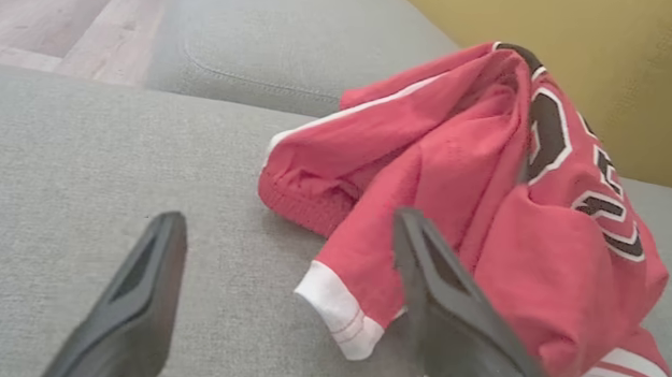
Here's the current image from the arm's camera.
is the camera less than 20 inches away from the surface at <397, 140>
True or false?
Answer: True
If I'm looking through this camera, how far away is the garment seen at <512, 200>? Use inches.
Answer: 9.0
depth from camera for the surface at <241, 59>
Use inches.
Answer: 25.4
camera to the surface at <472, 245> distance pls
Use inches.
Answer: 9.4
If I drew a straight line from the garment seen at <512, 200> to the surface at <245, 68>, how long would it be? Use inches.
Answer: 18.7
In this picture, how far from the camera is the surface at <502, 59>? Use inches.
Answer: 10.6
The surface at <73, 22> — depth? Use inches.
Answer: 57.2
Would you say the surface at <245, 68> lies more than 50 inches from where the camera is? True or false?
Answer: False
